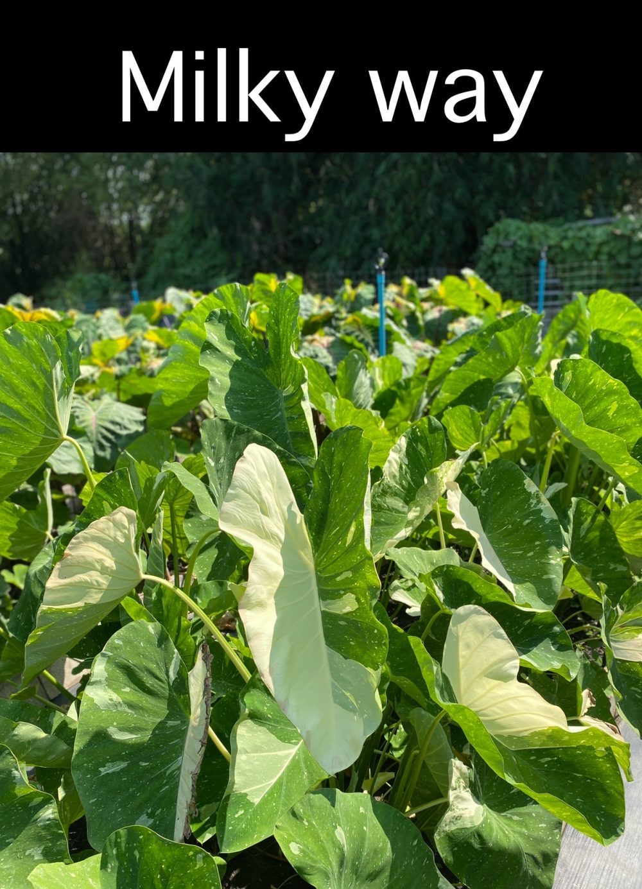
Distance of the white-speckled leaf at (312, 594) from the lens? Report lengths in centimetres. Use a full sentence.

The camera's distance to the white-speckled leaf at (312, 594) comes out to 133 cm.

Distance of the leaf stem at (205, 622) from the lens? Report lengths in centimetres. Use a full sentence.

The camera's distance to the leaf stem at (205, 622) comes out to 137 cm.

Distance of the spot at pixel (352, 670) from the lens? Report lengths in centimetres. Use a full sentence.

The camera's distance to the spot at pixel (352, 670) comes out to 129 cm.

Distance of the spot at pixel (354, 518) from the lens? Report lengths in centimetres. Use a full sentence.

The camera's distance to the spot at pixel (354, 518) comes out to 131 cm.

Distance of the spot at pixel (261, 726) from the lens? Report lengths in centimetres. Use a full sentence.

The camera's distance to the spot at pixel (261, 726) comes out to 135 cm.

Distance of the spot at pixel (513, 502) from the lens? Report lengths in centimetres. Use a full sentence.

The camera's distance to the spot at pixel (513, 502) comes out to 156 cm.

What is the true 3D distance from the white-speckled leaf at (312, 594) to the leaf stem at (205, 622)? Report lengths in centimetres. Use a full sentence.

Measured in 3D, the distance from the white-speckled leaf at (312, 594) to the leaf stem at (205, 622) is 14 cm.

